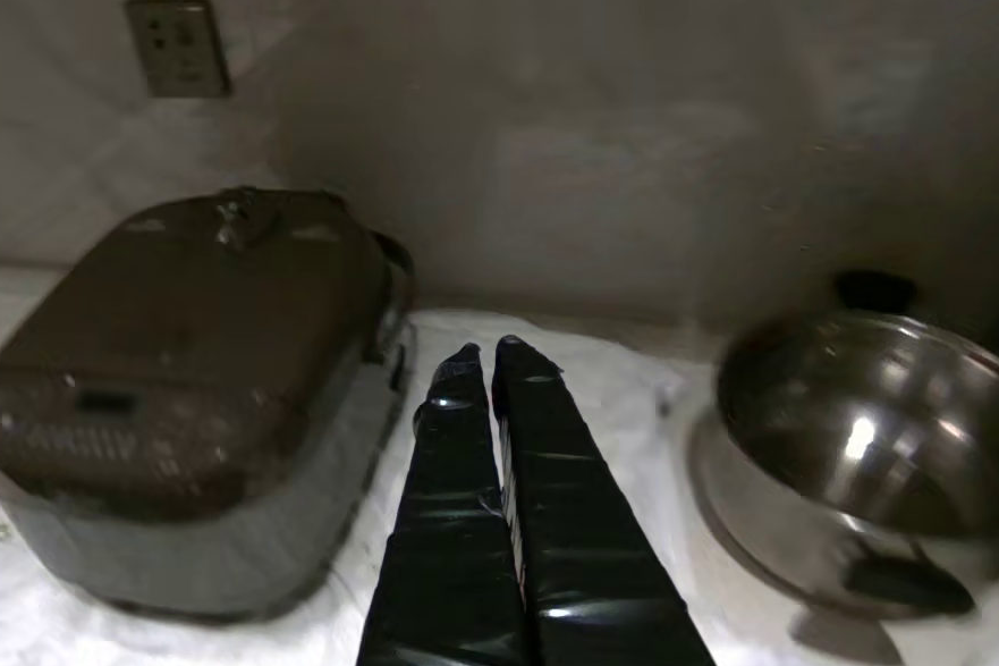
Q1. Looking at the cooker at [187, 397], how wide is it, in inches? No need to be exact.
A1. Roughly 11 in.

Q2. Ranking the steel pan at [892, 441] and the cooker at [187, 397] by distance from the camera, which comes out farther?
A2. The steel pan is farther.

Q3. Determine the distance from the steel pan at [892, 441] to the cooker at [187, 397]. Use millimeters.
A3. ~573 mm

